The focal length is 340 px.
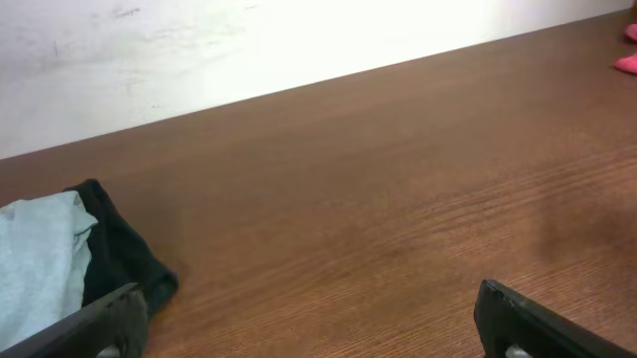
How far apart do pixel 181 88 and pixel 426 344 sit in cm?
52.1

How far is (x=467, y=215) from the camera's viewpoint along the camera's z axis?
1.088 ft

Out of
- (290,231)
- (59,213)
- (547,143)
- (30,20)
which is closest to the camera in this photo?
(59,213)

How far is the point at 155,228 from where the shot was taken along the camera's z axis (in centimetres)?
36.1

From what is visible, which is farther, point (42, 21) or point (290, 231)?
point (42, 21)

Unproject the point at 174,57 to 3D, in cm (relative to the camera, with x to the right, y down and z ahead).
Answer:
(-22.9, -19.4, 53.4)

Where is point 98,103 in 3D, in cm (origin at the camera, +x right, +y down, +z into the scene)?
(-35.1, -12.1, 53.4)

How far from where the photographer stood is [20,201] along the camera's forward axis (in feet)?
0.888

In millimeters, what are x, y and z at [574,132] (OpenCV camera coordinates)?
(322, -58, 426)

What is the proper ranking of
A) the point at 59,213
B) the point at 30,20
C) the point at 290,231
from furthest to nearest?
1. the point at 30,20
2. the point at 290,231
3. the point at 59,213

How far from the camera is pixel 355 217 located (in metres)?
0.345

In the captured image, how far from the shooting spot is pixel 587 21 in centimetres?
75.8

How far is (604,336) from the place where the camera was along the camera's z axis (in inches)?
9.08

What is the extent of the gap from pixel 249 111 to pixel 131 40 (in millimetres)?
202

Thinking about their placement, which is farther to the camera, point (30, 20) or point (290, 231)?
point (30, 20)

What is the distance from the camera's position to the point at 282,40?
1.889 ft

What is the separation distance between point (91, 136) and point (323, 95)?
0.394m

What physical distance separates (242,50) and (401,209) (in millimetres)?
390

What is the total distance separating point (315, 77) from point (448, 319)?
492 mm

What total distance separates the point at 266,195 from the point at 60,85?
0.384 meters

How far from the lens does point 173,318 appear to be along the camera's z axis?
0.272 meters

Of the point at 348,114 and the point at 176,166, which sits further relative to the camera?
the point at 348,114

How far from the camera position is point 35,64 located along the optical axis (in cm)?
47.9
